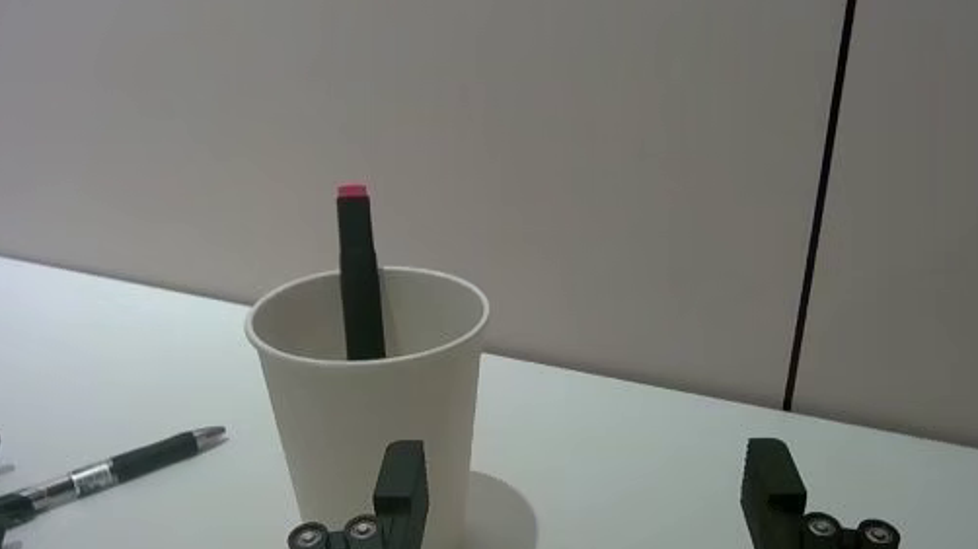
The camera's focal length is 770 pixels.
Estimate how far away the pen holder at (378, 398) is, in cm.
27.2
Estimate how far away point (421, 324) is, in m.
0.32
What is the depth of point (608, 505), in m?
0.36
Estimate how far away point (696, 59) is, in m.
0.39
